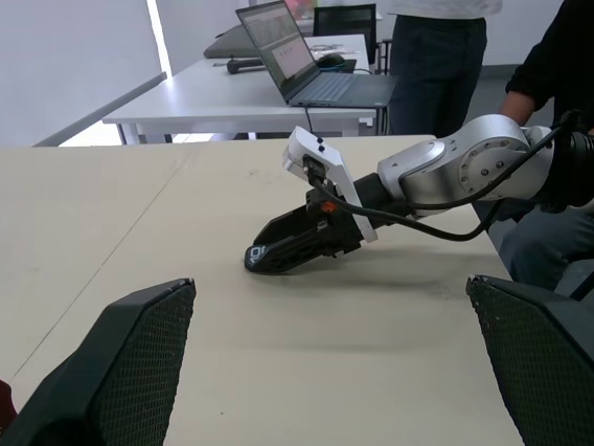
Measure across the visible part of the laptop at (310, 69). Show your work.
Actual span ≈ 32.1 cm
Opposite edges: (243, 24), (366, 107)
Span in the image = √((366 − 243)² + (107 − 24)²) = 148 px
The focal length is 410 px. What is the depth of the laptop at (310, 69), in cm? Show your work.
Distance = focal length × actual span ÷ span in the image = 410 × 32.1 ÷ 148 = 88.9 cm
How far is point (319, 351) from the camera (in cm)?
28.8
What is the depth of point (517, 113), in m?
0.909
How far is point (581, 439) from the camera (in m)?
0.064
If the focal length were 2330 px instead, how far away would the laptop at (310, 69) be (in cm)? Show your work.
Distance = focal length × actual span ÷ span in the image = 2330 × 32.1 ÷ 148 = 505.4 cm
